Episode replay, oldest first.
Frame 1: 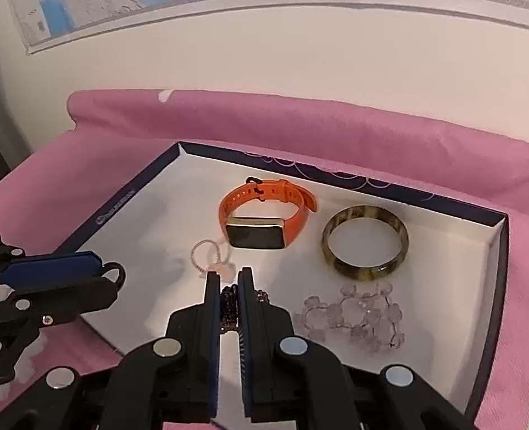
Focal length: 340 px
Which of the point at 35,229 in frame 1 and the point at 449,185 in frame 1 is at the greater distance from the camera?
The point at 35,229 in frame 1, it's more distant.
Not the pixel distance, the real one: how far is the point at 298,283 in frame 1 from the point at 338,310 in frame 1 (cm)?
~3.5 cm
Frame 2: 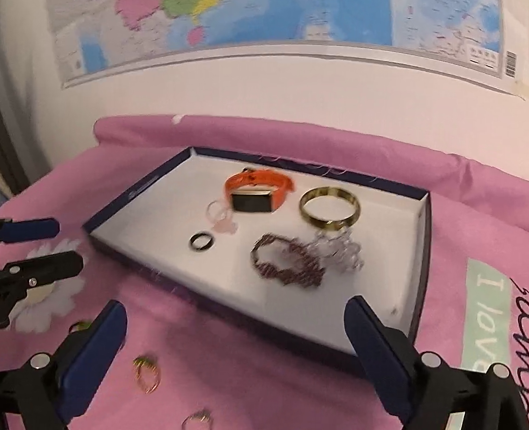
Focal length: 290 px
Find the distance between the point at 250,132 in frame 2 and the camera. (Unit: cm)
It's about 39.4 cm away.
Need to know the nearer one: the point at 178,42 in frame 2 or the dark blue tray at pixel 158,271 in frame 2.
The dark blue tray at pixel 158,271 in frame 2 sits closer.
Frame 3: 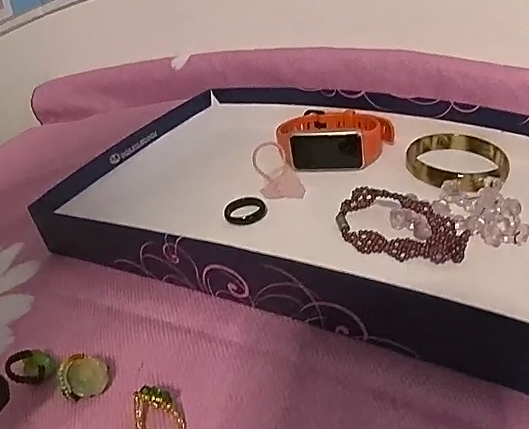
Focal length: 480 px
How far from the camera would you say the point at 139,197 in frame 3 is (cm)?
Somewhere near 30.1 cm.
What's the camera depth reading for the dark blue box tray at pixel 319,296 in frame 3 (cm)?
I'd estimate 16.7 cm.
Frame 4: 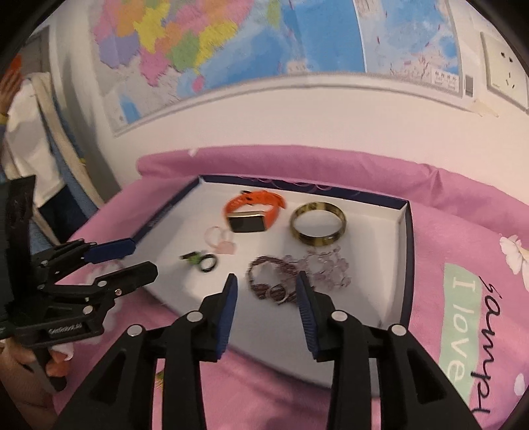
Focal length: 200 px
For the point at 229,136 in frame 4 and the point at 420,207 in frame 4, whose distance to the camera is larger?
Looks like the point at 229,136 in frame 4.
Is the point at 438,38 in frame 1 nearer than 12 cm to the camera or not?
No
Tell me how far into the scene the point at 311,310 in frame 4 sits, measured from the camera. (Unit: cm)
Somewhere near 8.3 cm.
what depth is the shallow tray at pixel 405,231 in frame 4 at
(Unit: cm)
The depth is 16.7 cm.
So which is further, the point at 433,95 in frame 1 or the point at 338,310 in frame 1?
The farther one is the point at 433,95 in frame 1.
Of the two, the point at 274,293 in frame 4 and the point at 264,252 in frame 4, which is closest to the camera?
The point at 274,293 in frame 4, by the look of it.
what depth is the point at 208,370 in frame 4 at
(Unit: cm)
Approximately 12.7 cm.
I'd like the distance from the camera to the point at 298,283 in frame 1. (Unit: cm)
Depth: 22.2 cm.
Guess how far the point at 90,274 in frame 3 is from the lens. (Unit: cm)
It's 24.0 cm away.
